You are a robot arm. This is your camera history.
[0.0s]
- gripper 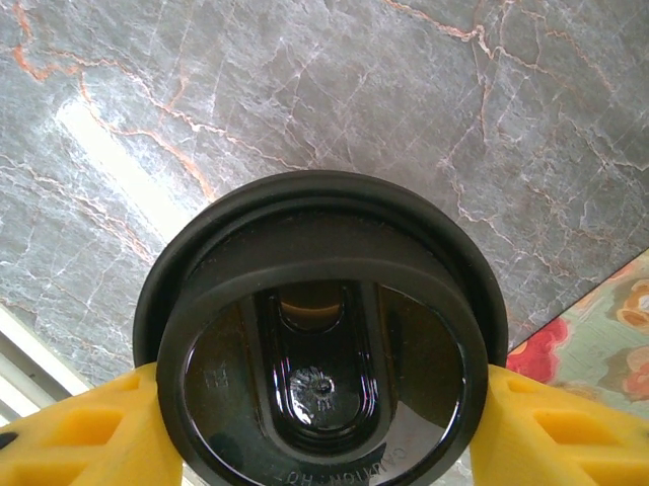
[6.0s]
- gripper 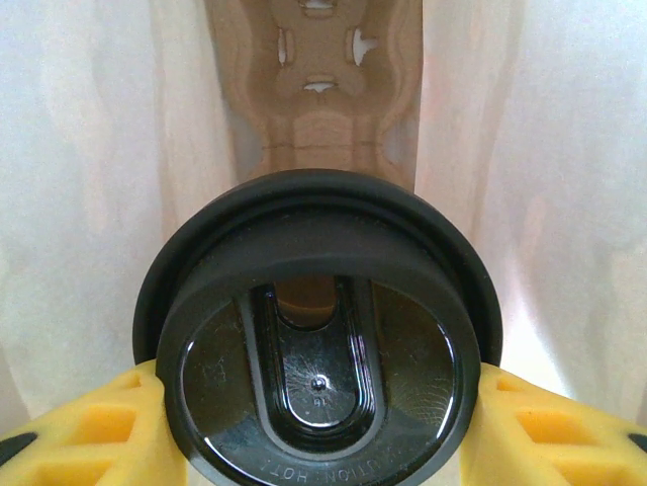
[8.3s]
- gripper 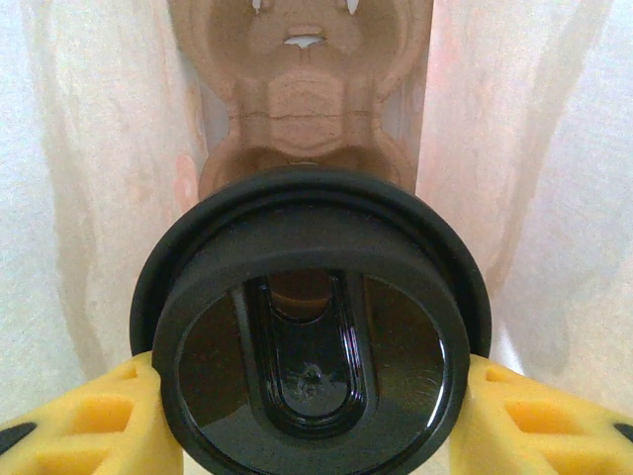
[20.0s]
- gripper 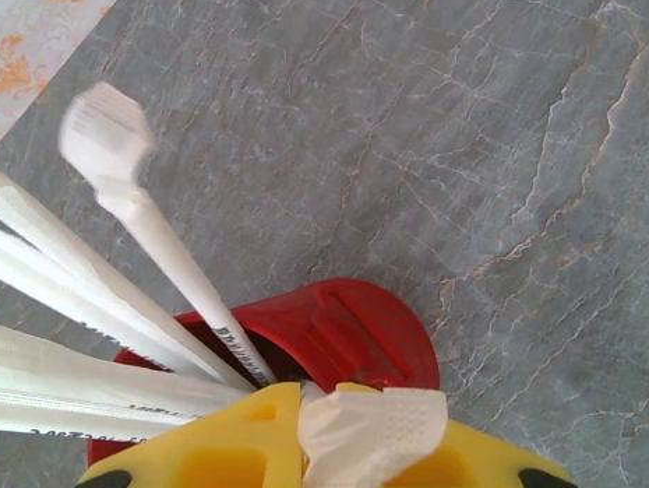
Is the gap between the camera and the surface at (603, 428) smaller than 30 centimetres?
Yes.
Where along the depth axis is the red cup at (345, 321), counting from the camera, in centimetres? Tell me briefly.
About 19.0 centimetres from the camera.
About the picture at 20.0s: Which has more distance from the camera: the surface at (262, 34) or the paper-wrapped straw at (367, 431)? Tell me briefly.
The surface at (262, 34) is more distant.
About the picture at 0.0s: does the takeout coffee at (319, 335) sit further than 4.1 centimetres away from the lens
Yes.
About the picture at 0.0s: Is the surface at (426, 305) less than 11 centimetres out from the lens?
Yes.
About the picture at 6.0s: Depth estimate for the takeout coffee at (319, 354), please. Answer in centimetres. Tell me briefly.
I'd say 8.5 centimetres.
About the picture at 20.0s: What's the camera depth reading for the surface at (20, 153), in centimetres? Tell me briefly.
About 36.3 centimetres.
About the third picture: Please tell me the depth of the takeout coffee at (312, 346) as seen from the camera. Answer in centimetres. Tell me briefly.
I'd estimate 8.5 centimetres.
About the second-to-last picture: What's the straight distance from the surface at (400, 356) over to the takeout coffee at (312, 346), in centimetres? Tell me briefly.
I'd say 1.9 centimetres.
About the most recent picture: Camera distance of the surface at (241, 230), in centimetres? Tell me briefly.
It's about 29.3 centimetres away.
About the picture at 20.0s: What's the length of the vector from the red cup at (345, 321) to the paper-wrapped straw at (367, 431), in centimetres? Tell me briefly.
Straight line: 12.0 centimetres.
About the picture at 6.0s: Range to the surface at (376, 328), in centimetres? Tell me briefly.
Around 8.0 centimetres.
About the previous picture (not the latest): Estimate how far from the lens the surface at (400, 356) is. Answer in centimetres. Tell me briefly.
About 8.1 centimetres.
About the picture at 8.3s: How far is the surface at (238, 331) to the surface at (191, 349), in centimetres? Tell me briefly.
Best guess: 1.0 centimetres.
